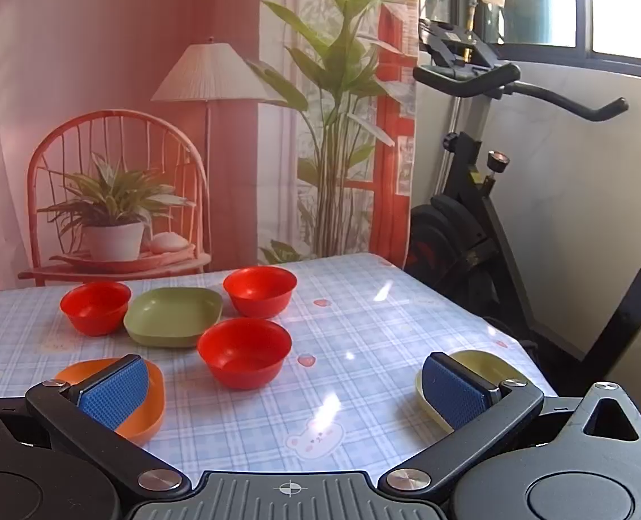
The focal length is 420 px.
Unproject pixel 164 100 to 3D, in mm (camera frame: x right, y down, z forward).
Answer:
(-315, -327, 776)

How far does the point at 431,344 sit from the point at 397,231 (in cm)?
50.0

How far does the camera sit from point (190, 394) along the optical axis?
1.621ft

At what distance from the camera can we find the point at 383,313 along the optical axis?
27.46 inches

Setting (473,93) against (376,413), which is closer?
(376,413)

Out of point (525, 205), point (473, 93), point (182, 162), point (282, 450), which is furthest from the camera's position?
point (525, 205)

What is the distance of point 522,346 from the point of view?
690 mm

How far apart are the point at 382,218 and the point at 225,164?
41.6 centimetres

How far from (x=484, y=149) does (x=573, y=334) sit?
573mm

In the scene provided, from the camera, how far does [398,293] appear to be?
2.492ft

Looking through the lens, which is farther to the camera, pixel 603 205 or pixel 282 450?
pixel 603 205

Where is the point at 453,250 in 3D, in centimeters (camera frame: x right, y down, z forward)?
(35.0, -2.3, 106.9)

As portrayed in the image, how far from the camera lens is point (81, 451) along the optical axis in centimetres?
5.9

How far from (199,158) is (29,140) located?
380 mm

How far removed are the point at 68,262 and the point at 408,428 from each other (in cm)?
80.3

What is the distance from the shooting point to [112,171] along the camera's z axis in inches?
31.48

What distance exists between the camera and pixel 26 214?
0.761 metres

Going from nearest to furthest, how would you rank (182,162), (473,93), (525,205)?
(473,93)
(182,162)
(525,205)

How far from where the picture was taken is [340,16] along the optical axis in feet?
2.708

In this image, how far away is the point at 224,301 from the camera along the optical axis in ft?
2.317

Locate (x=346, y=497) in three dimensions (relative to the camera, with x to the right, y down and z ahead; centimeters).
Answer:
(0.4, 3.4, 5.4)

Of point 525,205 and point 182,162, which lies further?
point 525,205

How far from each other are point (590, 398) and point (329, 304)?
0.645 metres
